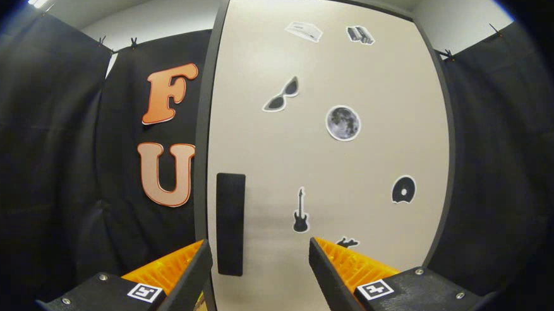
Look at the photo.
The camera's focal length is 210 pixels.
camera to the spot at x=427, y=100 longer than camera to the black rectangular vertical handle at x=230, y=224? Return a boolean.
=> True
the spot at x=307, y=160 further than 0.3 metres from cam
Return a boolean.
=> False
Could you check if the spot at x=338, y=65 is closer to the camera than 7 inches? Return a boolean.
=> False
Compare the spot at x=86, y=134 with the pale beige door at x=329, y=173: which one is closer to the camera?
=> pale beige door at x=329, y=173
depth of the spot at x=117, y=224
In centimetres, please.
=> 70.1
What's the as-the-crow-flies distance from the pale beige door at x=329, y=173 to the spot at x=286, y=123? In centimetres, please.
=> 8.1
